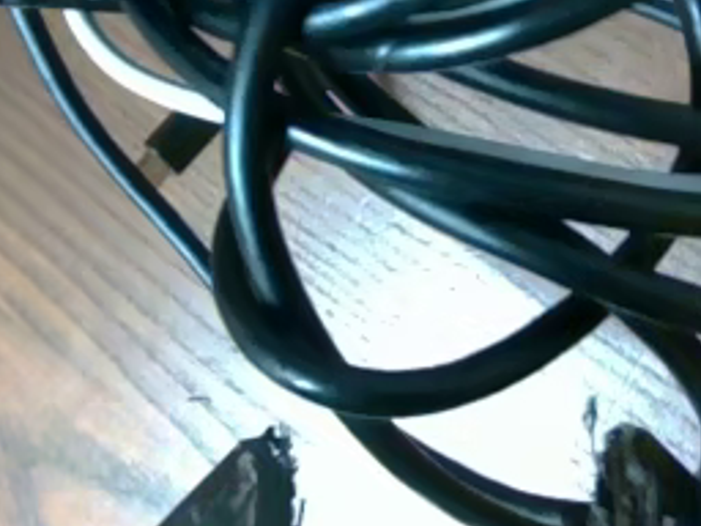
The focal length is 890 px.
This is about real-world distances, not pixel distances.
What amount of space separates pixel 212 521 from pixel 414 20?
0.169 feet

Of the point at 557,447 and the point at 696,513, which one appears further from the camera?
the point at 557,447

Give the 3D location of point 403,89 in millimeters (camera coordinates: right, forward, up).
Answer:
(12, 193, 38)

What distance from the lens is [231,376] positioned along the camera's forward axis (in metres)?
0.224

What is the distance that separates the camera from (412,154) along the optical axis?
91 mm

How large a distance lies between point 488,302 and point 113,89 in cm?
11.1

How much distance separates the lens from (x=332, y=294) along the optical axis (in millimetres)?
208

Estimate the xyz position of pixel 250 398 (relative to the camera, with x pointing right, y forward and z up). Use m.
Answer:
(-0.024, 0.223, -0.033)

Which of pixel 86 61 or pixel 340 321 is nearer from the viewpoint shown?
pixel 340 321

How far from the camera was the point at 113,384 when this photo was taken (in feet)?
0.796

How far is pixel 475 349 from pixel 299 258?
1.84 inches

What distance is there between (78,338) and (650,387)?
14.9 centimetres

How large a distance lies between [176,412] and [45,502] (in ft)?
0.182

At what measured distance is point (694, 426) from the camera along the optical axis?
0.174m

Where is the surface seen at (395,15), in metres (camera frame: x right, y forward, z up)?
(0.005, 0.088, 0.025)

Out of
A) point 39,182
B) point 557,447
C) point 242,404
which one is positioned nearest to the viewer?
point 557,447

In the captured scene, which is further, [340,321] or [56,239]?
[56,239]

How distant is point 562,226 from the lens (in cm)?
9.4

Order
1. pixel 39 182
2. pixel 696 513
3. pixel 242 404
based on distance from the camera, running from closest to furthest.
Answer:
pixel 696 513
pixel 242 404
pixel 39 182

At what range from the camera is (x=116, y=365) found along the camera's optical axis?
0.241m

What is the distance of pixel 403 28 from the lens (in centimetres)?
8.9

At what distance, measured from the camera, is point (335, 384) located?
9.1cm

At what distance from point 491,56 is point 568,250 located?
0.022 m
